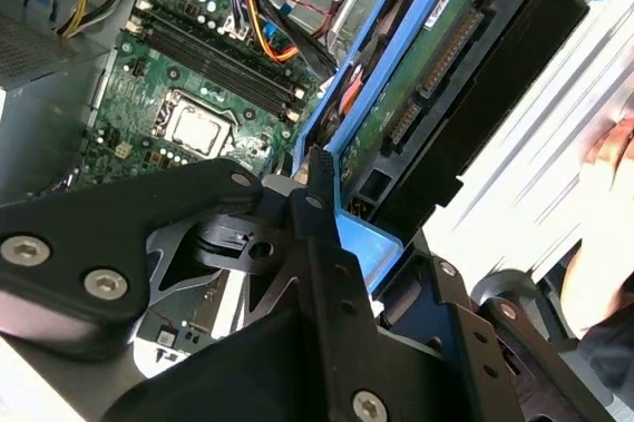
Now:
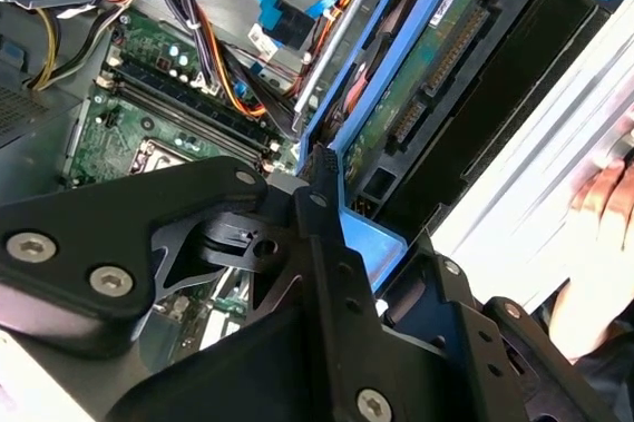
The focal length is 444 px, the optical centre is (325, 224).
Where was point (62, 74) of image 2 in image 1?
[92, 20]
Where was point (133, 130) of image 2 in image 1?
[159, 80]
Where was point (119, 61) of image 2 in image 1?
[149, 5]
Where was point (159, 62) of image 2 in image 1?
[188, 9]
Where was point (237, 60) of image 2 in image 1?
[268, 0]
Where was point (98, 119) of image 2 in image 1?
[126, 67]
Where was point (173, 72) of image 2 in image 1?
[201, 19]
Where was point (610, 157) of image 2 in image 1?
[624, 111]
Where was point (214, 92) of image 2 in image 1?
[242, 37]
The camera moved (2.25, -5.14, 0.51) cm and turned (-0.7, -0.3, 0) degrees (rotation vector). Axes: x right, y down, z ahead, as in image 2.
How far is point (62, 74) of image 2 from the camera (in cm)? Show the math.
Same point in image 1: (92, 20)
Lens distortion: small
Corrected for the turn = (92, 20) rotated by (0.7, 0.3, 0) degrees = (94, 14)
Disparity in y = 14 - 74 = -60 px
Pixels from centre = 14 - 224 = -210 px
Depth = (focal length * move down - pixels from centre * move ahead) / disparity = (444 * (-5.14) - (-210) * 0.51) / (-60) = (-2282.16 - (-107.1)) / (-60) = -2175.06 / (-60) = 36.3 cm
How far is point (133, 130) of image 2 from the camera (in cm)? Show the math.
Same point in image 1: (159, 80)
Lens distortion: small
Corrected for the turn = (159, 80) rotated by (0.7, 0.3, 0) degrees = (161, 74)
Disparity in y = 74 - 130 = -56 px
Pixels from centre = 74 - 224 = -150 px
Depth = (focal length * move down - pixels from centre * move ahead) / disparity = (444 * (-5.14) - (-150) * 0.51) / (-56) = (-2282.16 - (-76.5)) / (-56) = -2205.66 / (-56) = 39.4 cm
